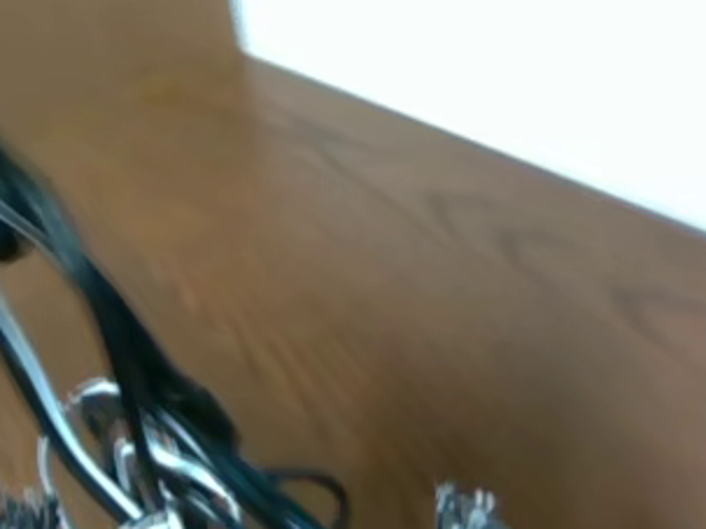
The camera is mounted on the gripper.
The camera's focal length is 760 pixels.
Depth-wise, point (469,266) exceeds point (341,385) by 0.10 m.
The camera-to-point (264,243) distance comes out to 0.69 m.
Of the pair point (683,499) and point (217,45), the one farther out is point (217,45).
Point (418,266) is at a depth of 0.64 m.
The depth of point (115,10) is 0.98 m.
